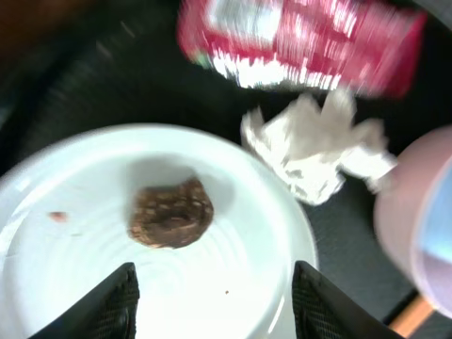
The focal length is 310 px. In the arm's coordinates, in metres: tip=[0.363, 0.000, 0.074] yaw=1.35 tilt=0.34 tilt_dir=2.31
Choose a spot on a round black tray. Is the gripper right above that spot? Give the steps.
Round black tray: pixel (108, 75)
Going straight down, the gripper lands at: (190, 214)
Gap right in the image ≈ -0.039 m
Gap up in the image ≈ 0.069 m
Image right, in the arm's axes = (cos(yaw), sin(yaw)) = (cos(1.35), sin(1.35)) = (0.219, 0.976)
Image up, in the arm's axes = (-sin(yaw), cos(yaw)) = (-0.976, 0.219)
Move = gap right · image right + gap up · image up = -0.039 · (0.219, 0.976) + 0.069 · (-0.976, 0.219) = (-0.076, -0.023) m
New position = tip + move = (0.363, 0.000) + (-0.076, -0.023) = (0.287, -0.023) m
Length of the move = √((-0.076)² + (-0.023)²) = 0.079 m
Lined up (within 0.02 m)? 0.079 ≥ 0.02, so no
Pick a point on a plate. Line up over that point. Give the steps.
Plate: pixel (31, 258)
Going straight down, the gripper lands at: (190, 214)
Gap right in the image ≈ -0.083 m
Gap up in the image ≈ -0.025 m
Image right, in the arm's axes = (cos(yaw), sin(yaw)) = (cos(1.35), sin(1.35)) = (0.219, 0.976)
Image up, in the arm's axes = (-sin(yaw), cos(yaw)) = (-0.976, 0.219)
Move = gap right · image right + gap up · image up = -0.083 · (0.219, 0.976) + (-0.025) · (-0.976, 0.219) = (0.006, -0.086) m
New position = tip + move = (0.363, 0.000) + (0.006, -0.086) = (0.369, -0.086) m
Length of the move = √(0.006² + (-0.086)²) = 0.086 m
Lined up before the move (within 0.02 m)? 0.086 ≥ 0.02, so no
